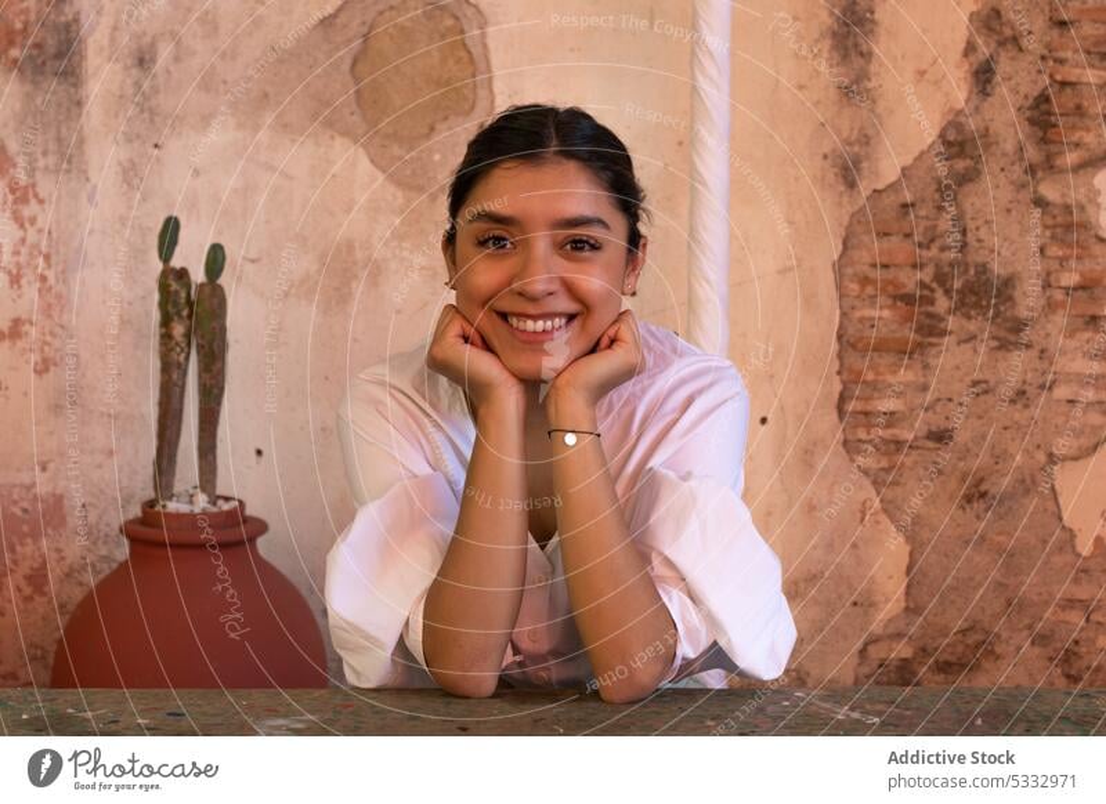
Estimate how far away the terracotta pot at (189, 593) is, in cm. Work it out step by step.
Edges: (54, 654), (327, 654)
Physical size ≈ 28.2 cm
Size in pixels = 327 - 54 = 273 px
Focal length ≈ 1370 px
Depth = focal length * physical size / size in pixels = 1370 * 28.2 / 273 = 141.5 cm
